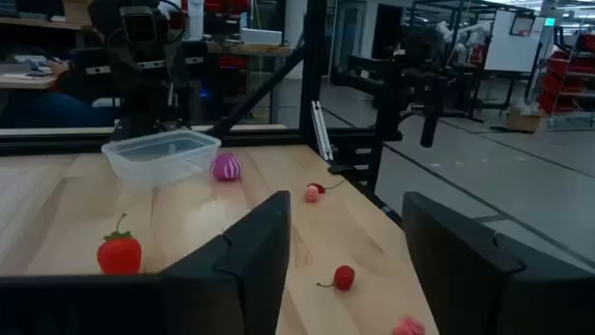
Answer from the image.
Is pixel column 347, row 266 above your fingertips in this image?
No.
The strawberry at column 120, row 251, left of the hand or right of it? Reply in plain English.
Left, judging by the image.
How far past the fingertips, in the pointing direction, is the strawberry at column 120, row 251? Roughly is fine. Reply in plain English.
I'd say 7 inches.
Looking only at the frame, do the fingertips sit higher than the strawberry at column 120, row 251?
Yes.
